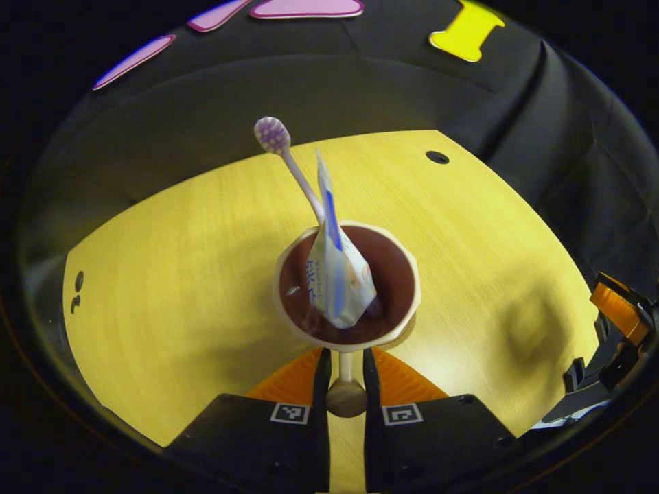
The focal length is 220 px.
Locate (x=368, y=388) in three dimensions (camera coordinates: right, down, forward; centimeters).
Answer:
(1.6, 7.4, 8.1)

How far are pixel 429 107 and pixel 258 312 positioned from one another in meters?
0.552

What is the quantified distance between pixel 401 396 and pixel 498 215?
40.0cm

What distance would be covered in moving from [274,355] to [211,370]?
80mm

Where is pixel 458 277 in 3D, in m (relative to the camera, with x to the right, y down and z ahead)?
(0.167, 0.045, 0.247)

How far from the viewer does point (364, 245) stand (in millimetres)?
128

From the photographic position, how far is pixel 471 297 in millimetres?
231

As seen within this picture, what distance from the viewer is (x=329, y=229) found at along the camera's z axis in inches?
3.46

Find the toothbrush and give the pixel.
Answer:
[290, 163]

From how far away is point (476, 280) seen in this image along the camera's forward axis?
0.244m

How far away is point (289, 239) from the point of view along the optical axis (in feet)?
0.905

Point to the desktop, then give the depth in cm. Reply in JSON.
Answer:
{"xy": [185, 261], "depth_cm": 25.3}

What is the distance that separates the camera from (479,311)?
0.219 m

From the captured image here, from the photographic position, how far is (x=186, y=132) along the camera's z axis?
0.789 ft

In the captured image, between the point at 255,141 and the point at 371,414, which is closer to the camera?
the point at 371,414

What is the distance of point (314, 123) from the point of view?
34.8cm

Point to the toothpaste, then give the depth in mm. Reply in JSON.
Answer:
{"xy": [335, 271], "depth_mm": 83}

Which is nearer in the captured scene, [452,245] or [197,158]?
[452,245]

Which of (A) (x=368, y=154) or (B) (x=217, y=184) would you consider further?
(A) (x=368, y=154)

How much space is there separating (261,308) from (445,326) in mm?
208
